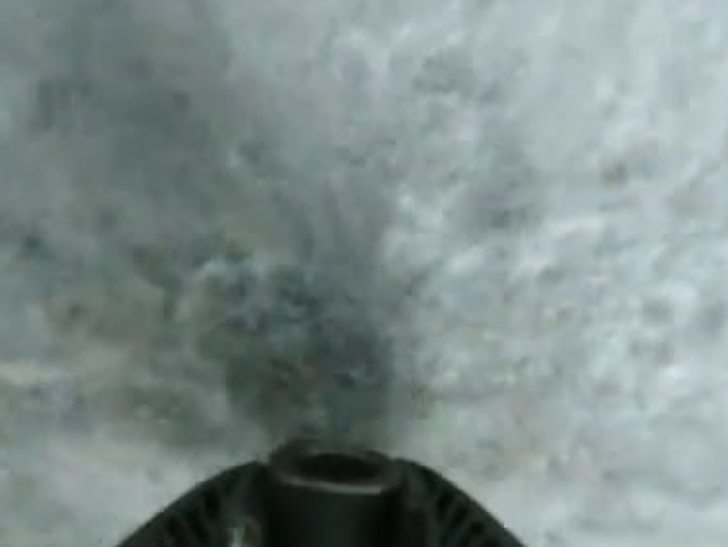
Check which of point (336,449) and point (78,536) is farther from the camera.
point (78,536)
Find out if point (111,84) is farther than 3.4 inches from the camera
Write 1 for yes and 0 for no.
1
Give the 3D distance separating point (33,273) and point (78,536). In inches, please.
1.7
Need depth of point (669,188) from the camera. In inches, please.
4.8
i need the depth for point (638,321)
In inches, please.
5.0
How far does point (33,273) lie from the point of view of this shot (inches)?
5.3
How far away does point (132,424) sit from the point where this was shot (inches)?
5.4
